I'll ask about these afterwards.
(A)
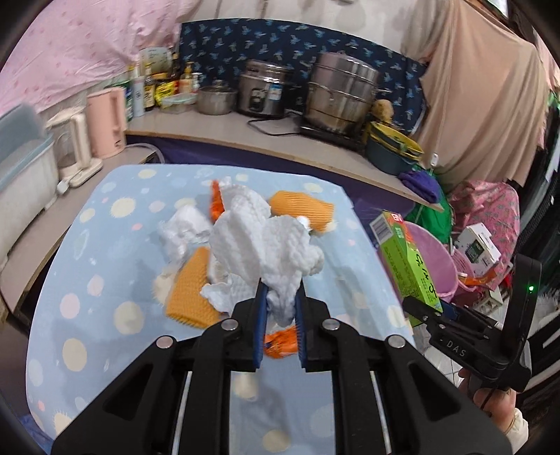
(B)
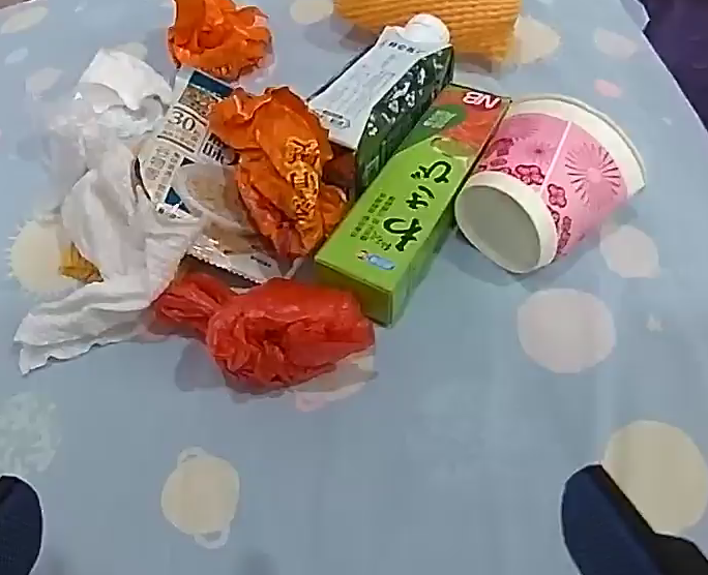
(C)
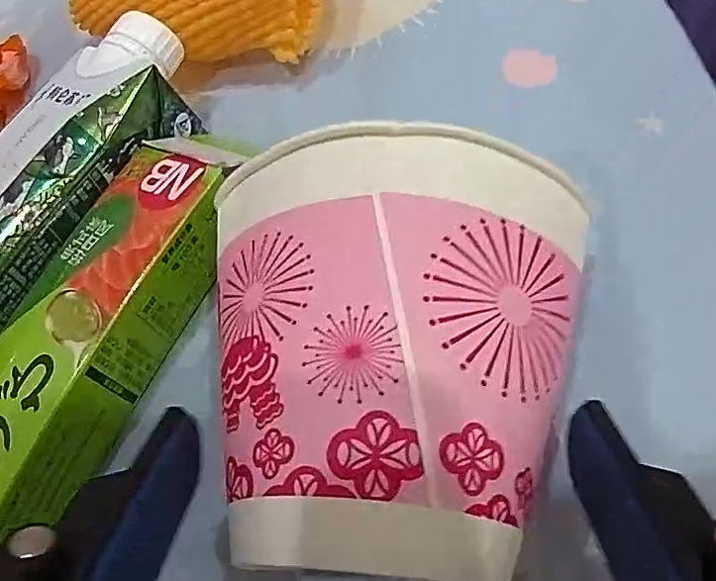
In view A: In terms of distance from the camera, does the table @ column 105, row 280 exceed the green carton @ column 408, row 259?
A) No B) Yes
B) Yes
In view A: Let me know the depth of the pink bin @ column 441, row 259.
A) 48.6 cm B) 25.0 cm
A) 48.6 cm
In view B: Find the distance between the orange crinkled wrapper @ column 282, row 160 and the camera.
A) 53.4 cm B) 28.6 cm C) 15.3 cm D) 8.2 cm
B) 28.6 cm
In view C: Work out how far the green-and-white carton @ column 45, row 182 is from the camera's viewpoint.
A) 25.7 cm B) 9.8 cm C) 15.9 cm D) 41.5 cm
C) 15.9 cm
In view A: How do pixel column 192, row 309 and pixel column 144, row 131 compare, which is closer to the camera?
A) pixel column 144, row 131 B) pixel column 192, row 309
B) pixel column 192, row 309
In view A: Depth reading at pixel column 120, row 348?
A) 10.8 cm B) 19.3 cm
B) 19.3 cm
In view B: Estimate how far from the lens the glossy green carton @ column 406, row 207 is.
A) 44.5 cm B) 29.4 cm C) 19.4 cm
B) 29.4 cm
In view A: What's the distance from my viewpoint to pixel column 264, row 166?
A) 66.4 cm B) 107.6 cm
A) 66.4 cm
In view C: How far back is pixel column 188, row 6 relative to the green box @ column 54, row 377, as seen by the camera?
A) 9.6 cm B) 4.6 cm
B) 4.6 cm
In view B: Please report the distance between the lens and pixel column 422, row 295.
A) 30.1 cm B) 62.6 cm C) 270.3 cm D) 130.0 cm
A) 30.1 cm
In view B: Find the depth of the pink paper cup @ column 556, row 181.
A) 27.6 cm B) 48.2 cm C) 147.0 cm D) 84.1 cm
A) 27.6 cm
